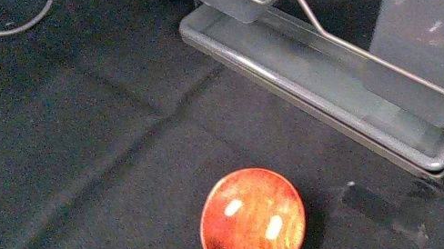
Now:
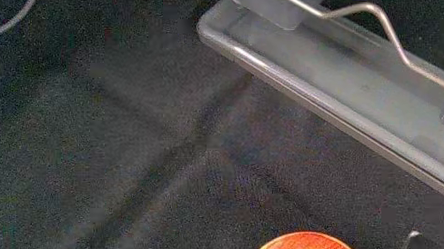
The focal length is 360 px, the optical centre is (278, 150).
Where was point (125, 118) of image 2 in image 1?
[117, 99]
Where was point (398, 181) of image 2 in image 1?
[339, 143]
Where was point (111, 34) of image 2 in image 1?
[110, 37]
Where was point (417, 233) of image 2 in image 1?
[353, 183]
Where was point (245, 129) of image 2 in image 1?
[215, 106]
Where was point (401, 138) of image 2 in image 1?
[342, 109]
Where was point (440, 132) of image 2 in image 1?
[374, 103]
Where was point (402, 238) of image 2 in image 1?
[341, 187]
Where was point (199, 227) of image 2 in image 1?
[173, 180]
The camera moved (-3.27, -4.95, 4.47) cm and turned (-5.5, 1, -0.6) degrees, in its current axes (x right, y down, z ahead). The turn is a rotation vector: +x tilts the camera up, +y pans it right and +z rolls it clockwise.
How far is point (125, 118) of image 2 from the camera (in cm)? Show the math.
Match in image 1: (117, 99)
Lens distortion: small
With the camera's turn undone = (117, 99) rotated by (5.5, -1, 0.6) degrees = (107, 61)
Disparity in y = 61 - 118 = -57 px
Pixels from centre = 61 - 150 = -89 px
Depth = (focal length * move down - pixels from centre * move ahead) / disparity = (360 * (-4.95) - (-89) * 4.47) / (-57) = (-1782 - (-397.83)) / (-57) = -1384.17 / (-57) = 24.3 cm
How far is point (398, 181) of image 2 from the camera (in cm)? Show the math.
Match in image 1: (339, 143)
Lens distortion: small
With the camera's turn undone = (339, 143) rotated by (5.5, -1, 0.6) degrees = (333, 109)
Disparity in y = 109 - 181 = -72 px
Pixels from centre = 109 - 150 = -41 px
Depth = (focal length * move down - pixels from centre * move ahead) / disparity = (360 * (-4.95) - (-41) * 4.47) / (-72) = (-1782 - (-183.27)) / (-72) = -1598.73 / (-72) = 22.2 cm
